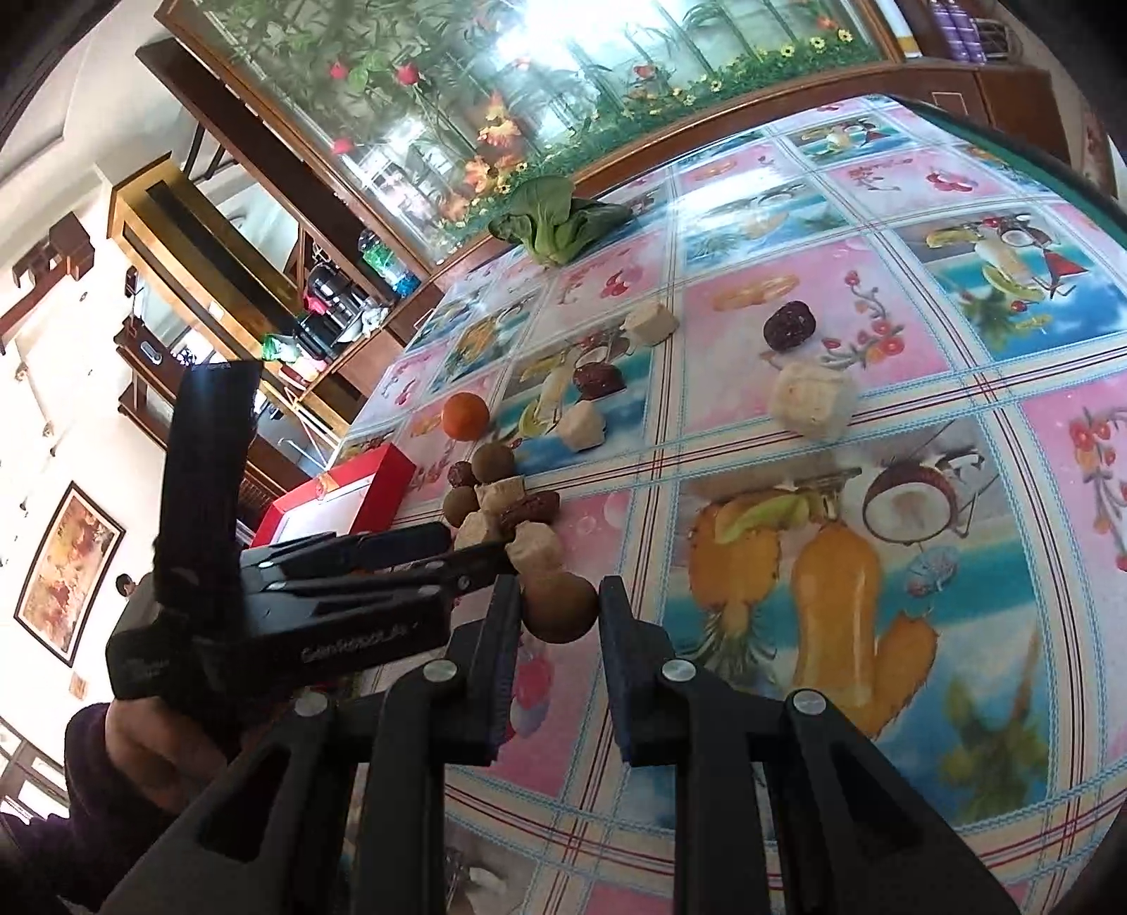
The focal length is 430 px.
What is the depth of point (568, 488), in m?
0.206
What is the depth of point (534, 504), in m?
0.192
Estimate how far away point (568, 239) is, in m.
0.415
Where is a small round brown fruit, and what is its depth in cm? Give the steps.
Pixel: (561, 602)
Opposite edges: (558, 571), (562, 643)
Size in pixels = sqrt((562 - 558)^2 + (643 - 571)^2) = 72 px
Actual size: about 1.9 cm
Depth = focal length * actual size / size in pixels = 430 * 1.9 / 72 = 11.3 cm
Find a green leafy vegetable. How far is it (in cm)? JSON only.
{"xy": [553, 224], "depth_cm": 40.4}
